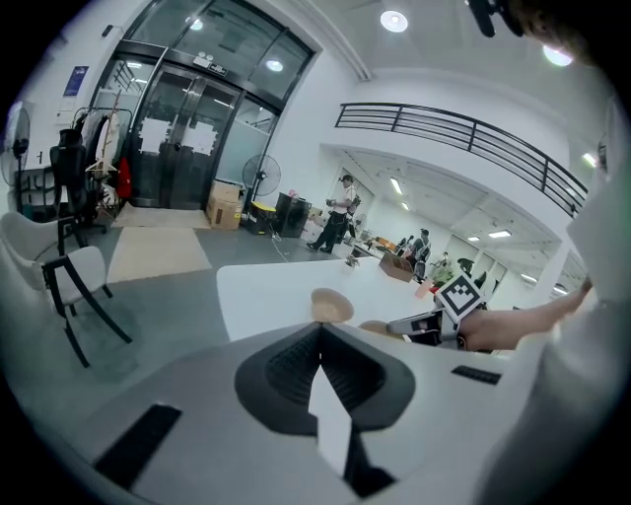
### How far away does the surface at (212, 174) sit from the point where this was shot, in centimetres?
232.5

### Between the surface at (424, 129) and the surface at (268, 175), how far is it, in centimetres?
325.3

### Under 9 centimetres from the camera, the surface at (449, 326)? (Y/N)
N

